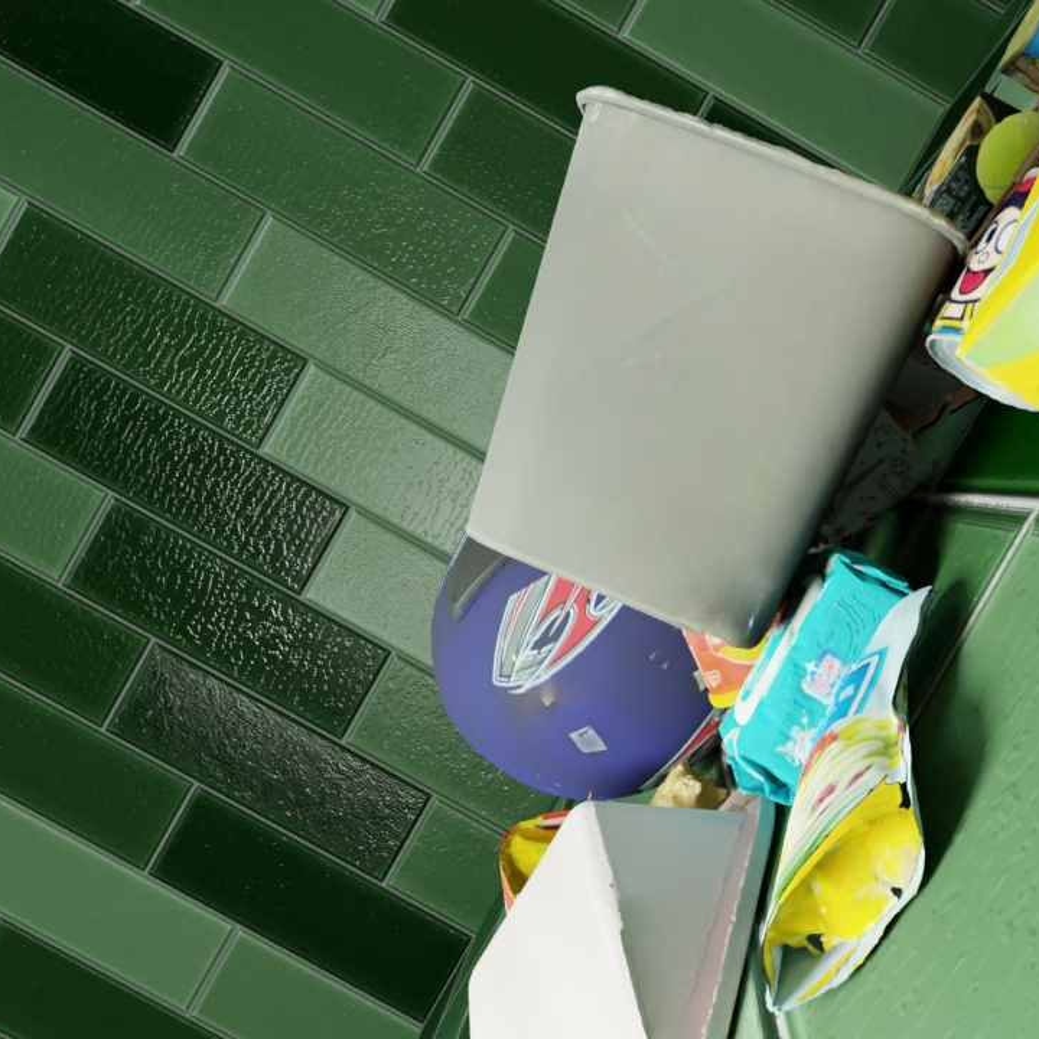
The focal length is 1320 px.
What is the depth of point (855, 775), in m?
0.503
